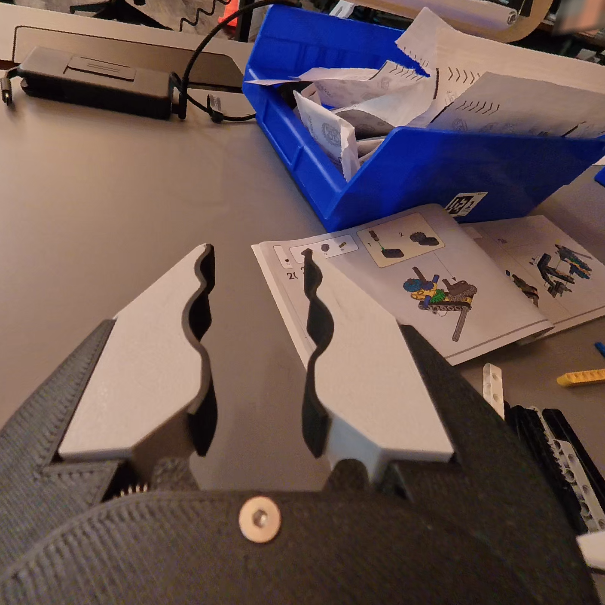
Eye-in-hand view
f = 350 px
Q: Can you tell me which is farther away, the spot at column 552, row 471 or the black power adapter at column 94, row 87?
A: The black power adapter at column 94, row 87
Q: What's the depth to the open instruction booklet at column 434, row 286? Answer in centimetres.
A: 26.5 cm
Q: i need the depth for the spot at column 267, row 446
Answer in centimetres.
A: 17.6 cm
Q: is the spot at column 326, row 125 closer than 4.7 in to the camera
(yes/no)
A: No
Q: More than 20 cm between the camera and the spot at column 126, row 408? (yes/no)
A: No
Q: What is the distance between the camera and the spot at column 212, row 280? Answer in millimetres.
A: 107 mm
